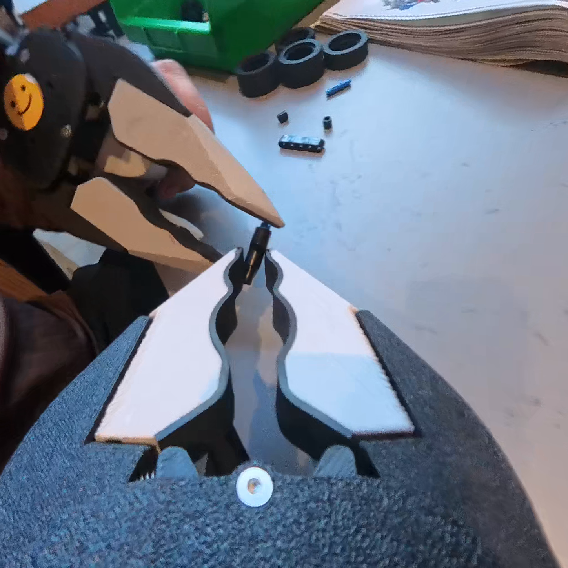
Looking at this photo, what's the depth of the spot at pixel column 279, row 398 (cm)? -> about 7.7 cm
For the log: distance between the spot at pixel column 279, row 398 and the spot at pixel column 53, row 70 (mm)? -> about 186 mm
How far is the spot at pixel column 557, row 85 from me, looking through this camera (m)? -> about 0.238 m
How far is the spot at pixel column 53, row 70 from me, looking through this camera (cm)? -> about 14.5 cm
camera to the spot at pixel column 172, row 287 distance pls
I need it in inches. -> about 8.7 in
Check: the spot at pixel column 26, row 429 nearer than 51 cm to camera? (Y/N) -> Y
